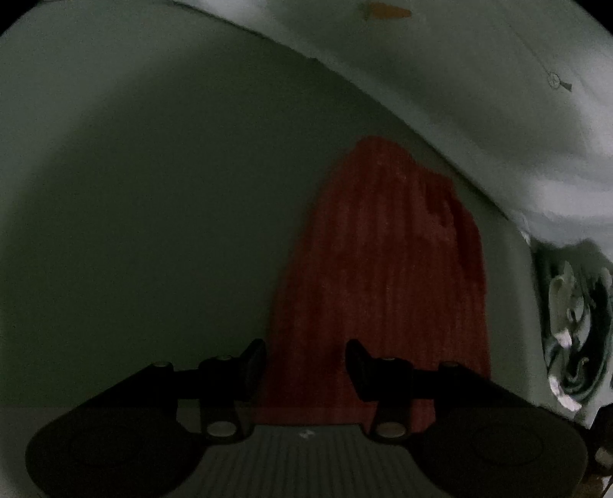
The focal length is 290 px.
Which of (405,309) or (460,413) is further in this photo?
(405,309)

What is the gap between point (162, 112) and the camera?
6.93 inches

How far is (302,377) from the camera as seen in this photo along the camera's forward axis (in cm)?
14.7

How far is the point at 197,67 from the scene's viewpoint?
8.49 inches

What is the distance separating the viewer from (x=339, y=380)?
0.506 feet

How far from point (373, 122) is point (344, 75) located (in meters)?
0.09

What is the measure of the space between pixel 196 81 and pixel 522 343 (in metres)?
0.55

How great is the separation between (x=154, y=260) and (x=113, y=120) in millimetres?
125

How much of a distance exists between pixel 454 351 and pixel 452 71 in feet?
1.17

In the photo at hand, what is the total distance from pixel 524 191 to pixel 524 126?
133 mm

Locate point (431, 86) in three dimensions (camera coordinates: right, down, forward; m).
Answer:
(0.180, -0.259, 0.304)

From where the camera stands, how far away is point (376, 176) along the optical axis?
232 mm

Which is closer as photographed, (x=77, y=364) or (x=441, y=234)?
(x=77, y=364)

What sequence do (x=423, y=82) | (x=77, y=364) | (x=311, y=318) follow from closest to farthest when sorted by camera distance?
(x=77, y=364) → (x=311, y=318) → (x=423, y=82)

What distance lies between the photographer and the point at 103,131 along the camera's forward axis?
0.15 meters

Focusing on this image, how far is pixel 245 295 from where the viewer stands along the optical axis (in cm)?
15.7

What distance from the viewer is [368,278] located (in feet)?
0.63

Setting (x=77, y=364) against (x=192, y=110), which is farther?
(x=192, y=110)

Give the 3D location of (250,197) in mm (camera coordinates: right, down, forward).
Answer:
(-37, -50, 185)

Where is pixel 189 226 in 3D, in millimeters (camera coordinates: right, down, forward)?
(-68, -26, 155)

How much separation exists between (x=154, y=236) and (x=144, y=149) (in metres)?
0.07

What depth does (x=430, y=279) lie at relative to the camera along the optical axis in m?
0.22

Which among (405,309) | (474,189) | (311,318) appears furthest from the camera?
(474,189)
